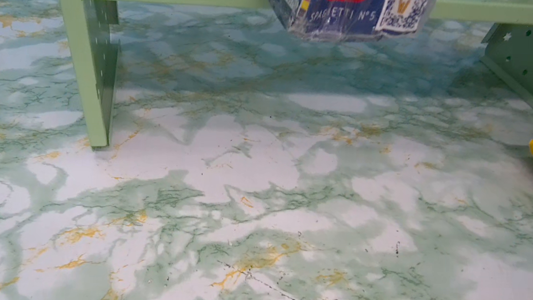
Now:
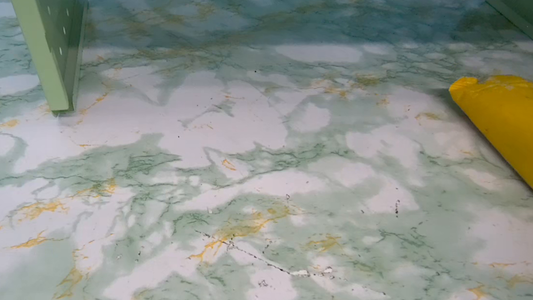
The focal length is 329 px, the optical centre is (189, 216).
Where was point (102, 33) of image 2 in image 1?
[133, 75]
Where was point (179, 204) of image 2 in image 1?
[202, 235]
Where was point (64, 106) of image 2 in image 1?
[103, 141]
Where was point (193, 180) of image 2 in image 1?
[215, 215]
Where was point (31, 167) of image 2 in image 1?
[72, 196]
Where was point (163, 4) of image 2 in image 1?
[187, 51]
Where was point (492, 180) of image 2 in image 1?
[484, 227]
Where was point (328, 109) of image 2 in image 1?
[336, 155]
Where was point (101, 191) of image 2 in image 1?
[133, 220]
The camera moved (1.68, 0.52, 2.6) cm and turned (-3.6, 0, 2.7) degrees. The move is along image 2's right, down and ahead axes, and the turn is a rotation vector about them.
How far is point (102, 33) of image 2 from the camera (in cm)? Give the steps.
Same point in image 1: (133, 75)
Lens distortion: small, but non-square pixels can throw off triangulation
Estimated depth ≈ 31.9 cm
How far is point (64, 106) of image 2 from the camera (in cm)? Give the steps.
Same point in image 1: (103, 141)
Lens distortion: small, but non-square pixels can throw off triangulation
Estimated depth ≈ 23.4 cm
